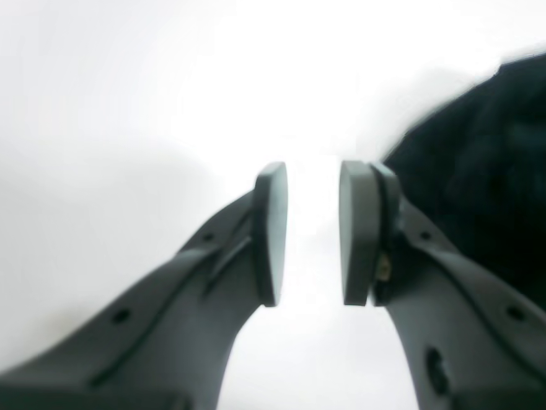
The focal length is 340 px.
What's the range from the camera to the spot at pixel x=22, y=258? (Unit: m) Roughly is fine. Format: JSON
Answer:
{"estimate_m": 0.22}
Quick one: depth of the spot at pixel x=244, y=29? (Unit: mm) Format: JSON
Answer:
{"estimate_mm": 235}
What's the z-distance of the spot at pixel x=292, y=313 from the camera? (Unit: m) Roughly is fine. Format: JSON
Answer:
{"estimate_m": 0.20}
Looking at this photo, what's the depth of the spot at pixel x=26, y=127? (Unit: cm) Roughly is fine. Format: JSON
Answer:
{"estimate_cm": 23}
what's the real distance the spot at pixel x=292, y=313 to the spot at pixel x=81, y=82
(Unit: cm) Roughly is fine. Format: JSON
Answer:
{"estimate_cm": 20}
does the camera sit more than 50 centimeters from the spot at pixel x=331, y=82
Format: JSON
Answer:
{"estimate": false}
